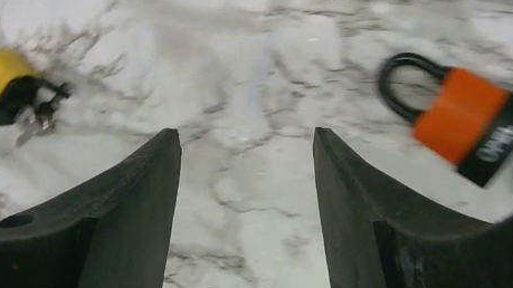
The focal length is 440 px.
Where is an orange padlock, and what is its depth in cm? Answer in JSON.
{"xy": [474, 124], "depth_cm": 20.2}
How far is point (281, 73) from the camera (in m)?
0.256
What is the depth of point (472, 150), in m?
0.202
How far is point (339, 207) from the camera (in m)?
0.096
